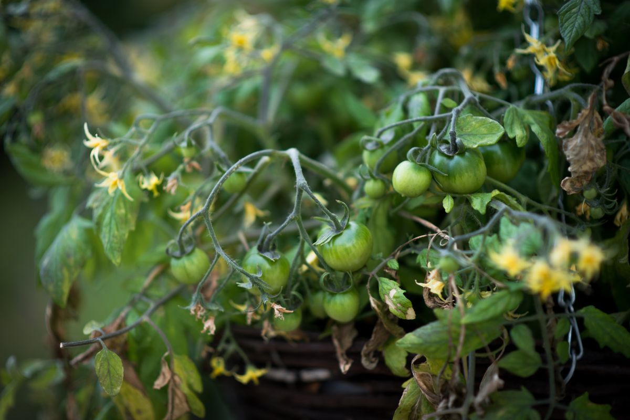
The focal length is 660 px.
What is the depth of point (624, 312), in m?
0.343
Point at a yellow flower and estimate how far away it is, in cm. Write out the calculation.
Pixel: (547, 280)
Endpoints: (527, 275), (570, 284)
Apparent size = √((570 - 527)² + (284 - 275)²) = 44 px
Physical size ≈ 1.8 cm
Distance = focal length × physical size / apparent size = 660 × 1.8 / 44 = 27.0 cm
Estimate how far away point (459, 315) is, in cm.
29.7
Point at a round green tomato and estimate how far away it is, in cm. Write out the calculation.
Pixel: (459, 171)
Endpoints: (429, 163), (485, 174)
Apparent size = √((485 - 429)² + (174 - 163)²) = 57 px
Physical size ≈ 2.8 cm
Distance = focal length × physical size / apparent size = 660 × 2.8 / 57 = 32.4 cm
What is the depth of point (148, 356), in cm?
39.9
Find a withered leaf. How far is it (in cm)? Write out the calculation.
Pixel: (582, 146)
Endpoints: (576, 192), (593, 92)
Apparent size = √((593 - 576)² + (192 - 92)²) = 101 px
Physical size ≈ 5.2 cm
Distance = focal length × physical size / apparent size = 660 × 5.2 / 101 = 34.0 cm
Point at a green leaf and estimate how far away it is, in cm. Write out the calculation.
Pixel: (449, 336)
Endpoints: (397, 344), (500, 328)
Apparent size = √((500 - 397)² + (344 - 328)²) = 104 px
Physical size ≈ 4.7 cm
Distance = focal length × physical size / apparent size = 660 × 4.7 / 104 = 29.8 cm
